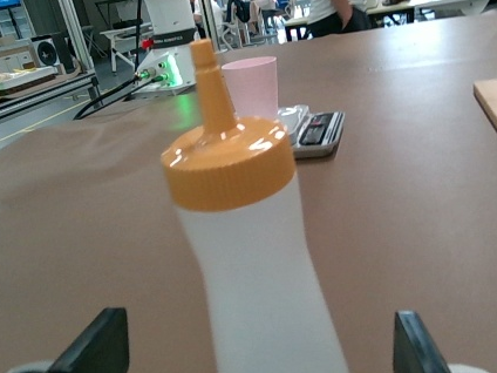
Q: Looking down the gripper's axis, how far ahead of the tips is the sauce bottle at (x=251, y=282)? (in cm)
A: Roughly 2.1 cm
